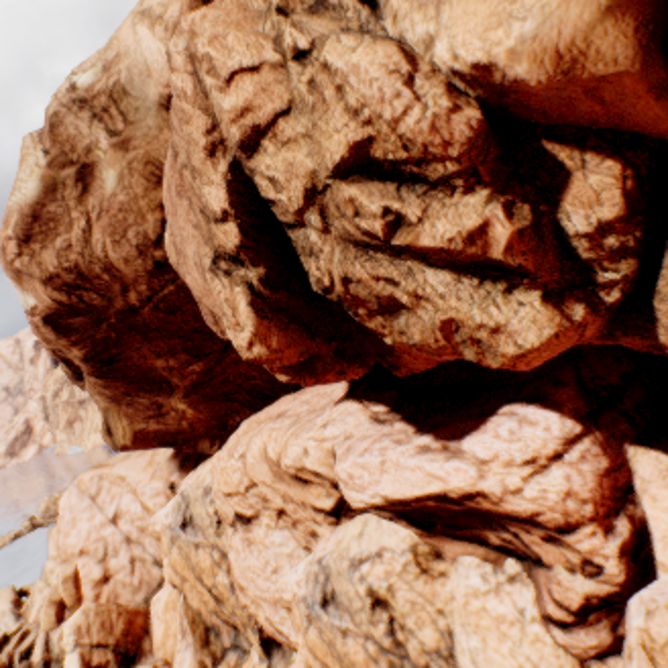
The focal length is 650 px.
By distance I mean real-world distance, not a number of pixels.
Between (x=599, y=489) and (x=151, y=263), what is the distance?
14568 millimetres

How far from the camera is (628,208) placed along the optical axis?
946 centimetres

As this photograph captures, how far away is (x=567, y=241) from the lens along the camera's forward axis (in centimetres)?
988

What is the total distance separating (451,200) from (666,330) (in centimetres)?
379

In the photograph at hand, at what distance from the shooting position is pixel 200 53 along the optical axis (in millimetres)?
10541

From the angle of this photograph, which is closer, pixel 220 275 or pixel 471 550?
pixel 220 275

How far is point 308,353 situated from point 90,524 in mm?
27637

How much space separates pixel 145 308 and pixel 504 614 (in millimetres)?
14208

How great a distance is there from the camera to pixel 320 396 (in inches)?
882

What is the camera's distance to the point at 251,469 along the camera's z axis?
2198 cm

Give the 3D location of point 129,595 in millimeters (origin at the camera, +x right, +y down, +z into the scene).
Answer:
(-11240, 13883, 35332)

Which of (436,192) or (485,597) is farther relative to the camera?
(485,597)

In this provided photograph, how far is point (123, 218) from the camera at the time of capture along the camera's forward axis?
821 inches

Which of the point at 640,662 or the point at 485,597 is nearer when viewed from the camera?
the point at 640,662

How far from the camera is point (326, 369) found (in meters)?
14.0

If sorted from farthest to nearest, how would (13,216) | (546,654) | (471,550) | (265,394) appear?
(265,394), (13,216), (471,550), (546,654)

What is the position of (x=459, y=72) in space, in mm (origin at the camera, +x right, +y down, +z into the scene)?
(1567, -3434, 8511)

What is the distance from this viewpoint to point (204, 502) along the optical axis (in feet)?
90.8

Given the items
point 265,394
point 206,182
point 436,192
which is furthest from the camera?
point 265,394

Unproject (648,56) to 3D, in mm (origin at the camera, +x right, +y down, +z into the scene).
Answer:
(3292, -3022, 7327)

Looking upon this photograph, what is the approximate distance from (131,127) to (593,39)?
16.1 metres

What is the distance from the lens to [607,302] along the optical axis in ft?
33.8

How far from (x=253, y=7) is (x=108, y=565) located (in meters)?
32.4
